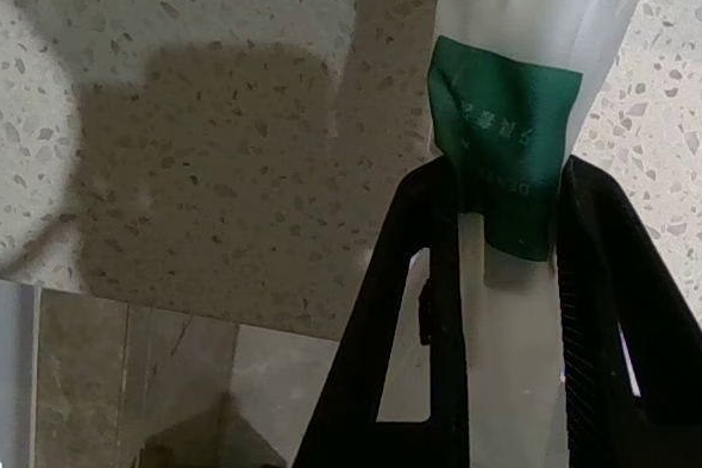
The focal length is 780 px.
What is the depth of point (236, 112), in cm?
22.7
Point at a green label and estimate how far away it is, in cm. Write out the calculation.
Pixel: (502, 101)
Endpoints: (435, 138), (561, 162)
Apparent span = √((561 − 435)² + (162 − 138)²) = 128 px
Physical span ≈ 2.1 cm
Depth = focal length × physical span ÷ apparent span = 780 × 2.1 ÷ 128 = 12.8 cm
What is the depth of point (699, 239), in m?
0.250
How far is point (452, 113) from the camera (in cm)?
12.3
